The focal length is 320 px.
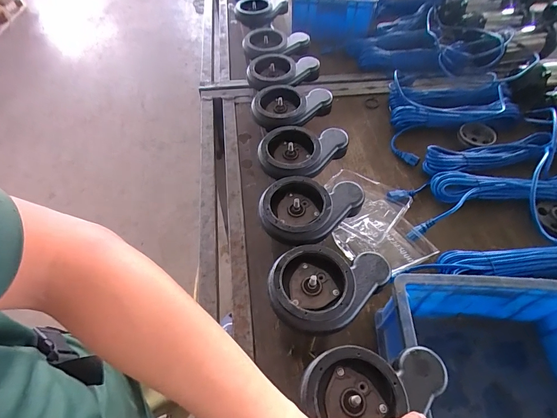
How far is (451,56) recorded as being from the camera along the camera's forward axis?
1.092 meters

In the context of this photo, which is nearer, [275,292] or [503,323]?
[275,292]

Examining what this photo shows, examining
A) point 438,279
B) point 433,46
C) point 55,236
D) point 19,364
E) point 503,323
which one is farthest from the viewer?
point 433,46

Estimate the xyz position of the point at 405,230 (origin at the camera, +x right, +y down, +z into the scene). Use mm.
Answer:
(268, 46, 672)

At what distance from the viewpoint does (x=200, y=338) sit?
0.766 feet

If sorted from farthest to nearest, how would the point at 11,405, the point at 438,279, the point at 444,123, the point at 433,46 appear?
the point at 433,46
the point at 444,123
the point at 438,279
the point at 11,405

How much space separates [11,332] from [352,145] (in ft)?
2.654

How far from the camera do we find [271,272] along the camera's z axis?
0.440m

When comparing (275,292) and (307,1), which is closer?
(275,292)

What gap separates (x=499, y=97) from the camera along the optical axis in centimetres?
90.7

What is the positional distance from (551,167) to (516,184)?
132 mm

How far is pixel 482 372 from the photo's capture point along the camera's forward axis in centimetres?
53.3

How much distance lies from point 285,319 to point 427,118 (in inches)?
29.29

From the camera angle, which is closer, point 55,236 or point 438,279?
point 55,236

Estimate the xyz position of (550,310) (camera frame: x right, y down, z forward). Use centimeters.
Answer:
(45.1, 16.8, 52.8)

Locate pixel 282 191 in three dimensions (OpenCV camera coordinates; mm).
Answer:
(8, -29, 542)

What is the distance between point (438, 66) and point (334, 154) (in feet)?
2.441

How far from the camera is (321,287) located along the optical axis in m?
0.443

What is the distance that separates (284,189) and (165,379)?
0.365 meters

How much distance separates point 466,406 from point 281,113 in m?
0.606

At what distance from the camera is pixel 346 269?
43.8 centimetres

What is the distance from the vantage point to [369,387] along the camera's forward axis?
37.3 centimetres

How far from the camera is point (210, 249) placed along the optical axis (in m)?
0.678
